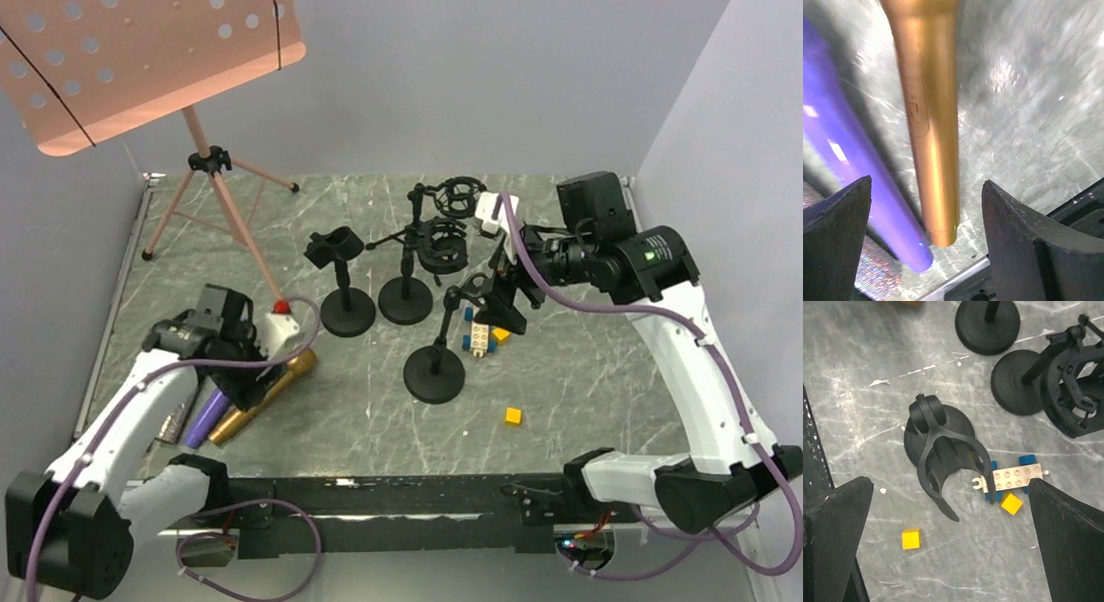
Query: How far would my fingertips travel in a straight line to get to the gold microphone seen at (929, 94)?
Result: 5.0cm
Query: Report fingertip-to-purple microphone seen at (817, 125) range.
Result: 7.9cm
